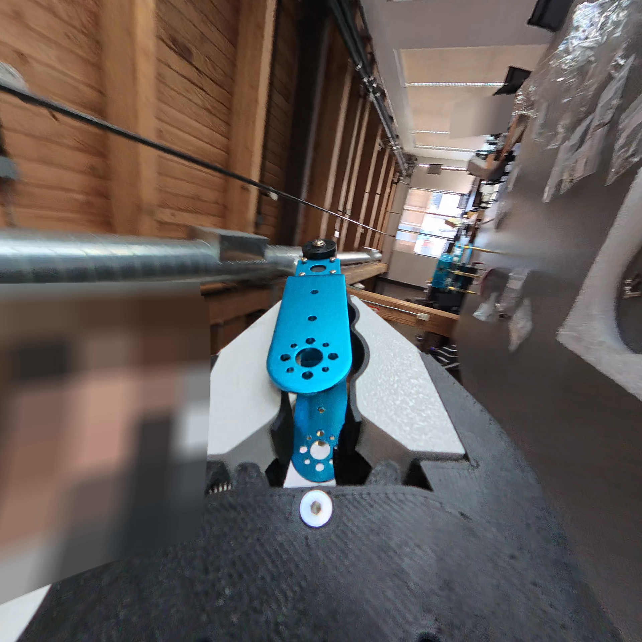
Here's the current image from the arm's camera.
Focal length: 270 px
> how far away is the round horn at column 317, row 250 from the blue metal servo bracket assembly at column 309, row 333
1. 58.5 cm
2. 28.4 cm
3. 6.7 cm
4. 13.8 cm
3
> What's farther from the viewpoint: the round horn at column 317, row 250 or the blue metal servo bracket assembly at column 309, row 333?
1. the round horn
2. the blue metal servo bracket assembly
1
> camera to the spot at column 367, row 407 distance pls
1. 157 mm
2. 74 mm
2
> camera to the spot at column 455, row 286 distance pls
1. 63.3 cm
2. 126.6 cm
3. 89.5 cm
1
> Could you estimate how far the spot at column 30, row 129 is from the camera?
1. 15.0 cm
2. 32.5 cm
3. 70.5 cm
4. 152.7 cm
4
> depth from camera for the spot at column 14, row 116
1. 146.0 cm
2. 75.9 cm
1
